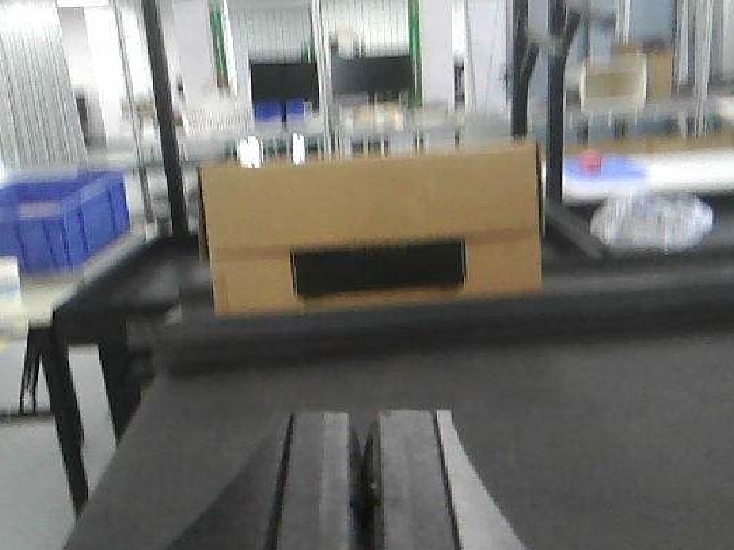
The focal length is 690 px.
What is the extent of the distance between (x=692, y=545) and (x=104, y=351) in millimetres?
1124

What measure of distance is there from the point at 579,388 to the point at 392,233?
1.001 ft

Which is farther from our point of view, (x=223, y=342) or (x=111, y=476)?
(x=223, y=342)

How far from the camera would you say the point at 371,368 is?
918 millimetres

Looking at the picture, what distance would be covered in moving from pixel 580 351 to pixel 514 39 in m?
1.10

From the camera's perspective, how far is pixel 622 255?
120.0 cm

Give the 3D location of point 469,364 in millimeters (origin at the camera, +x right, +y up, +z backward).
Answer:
(135, -117, -916)

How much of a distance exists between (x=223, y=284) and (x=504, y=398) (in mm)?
398

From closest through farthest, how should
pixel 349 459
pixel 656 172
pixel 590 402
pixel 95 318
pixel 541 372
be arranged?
pixel 349 459, pixel 590 402, pixel 541 372, pixel 95 318, pixel 656 172

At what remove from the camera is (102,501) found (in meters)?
0.69

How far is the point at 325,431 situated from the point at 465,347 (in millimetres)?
882

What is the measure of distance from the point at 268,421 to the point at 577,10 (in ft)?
4.08

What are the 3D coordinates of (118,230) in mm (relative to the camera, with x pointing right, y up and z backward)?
(-611, 111, -1692)

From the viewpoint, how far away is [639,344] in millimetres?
946

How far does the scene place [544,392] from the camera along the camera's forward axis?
0.84 meters

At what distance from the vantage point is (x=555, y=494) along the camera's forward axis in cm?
65.6

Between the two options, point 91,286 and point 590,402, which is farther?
point 91,286

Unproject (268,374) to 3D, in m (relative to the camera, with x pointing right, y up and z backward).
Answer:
(-0.132, -0.133, -0.925)

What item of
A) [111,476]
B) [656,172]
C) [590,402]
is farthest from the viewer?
[656,172]

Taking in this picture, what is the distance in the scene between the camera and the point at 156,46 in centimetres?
171.7

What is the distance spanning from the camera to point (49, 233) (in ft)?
4.66

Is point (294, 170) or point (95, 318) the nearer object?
point (294, 170)

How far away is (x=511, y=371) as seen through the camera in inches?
35.16
